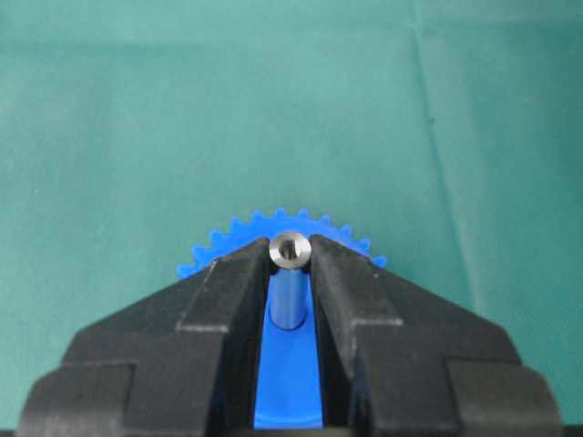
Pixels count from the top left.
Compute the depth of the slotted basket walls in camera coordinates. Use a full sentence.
I can't find the slotted basket walls in this picture.
Check which of the spot at pixel column 195, row 141 and the shaft is farther from the camera. Tell me briefly.
The spot at pixel column 195, row 141 sits farther back.
